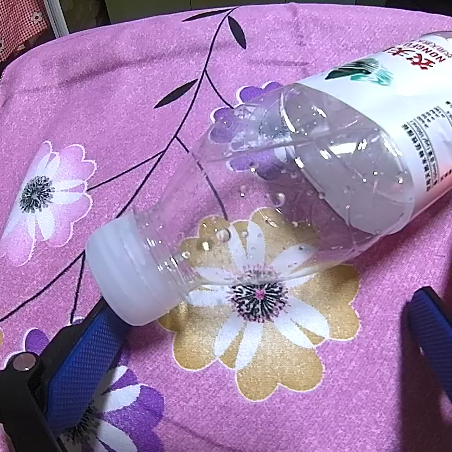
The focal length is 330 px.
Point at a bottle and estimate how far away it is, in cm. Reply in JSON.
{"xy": [331, 161], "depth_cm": 8.3}
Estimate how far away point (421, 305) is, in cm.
10.2
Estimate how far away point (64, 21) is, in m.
0.78
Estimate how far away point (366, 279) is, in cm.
12.0
